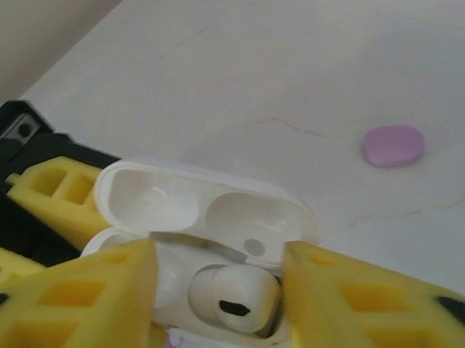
1. If the photo were a map with north at the top, would the open lid be south of the white earbud located at [234, 298]?
No.
2. Printing this photo line by line beginning at the top, would the open lid start printing later than the white earbud located at [234, 298]?
No.
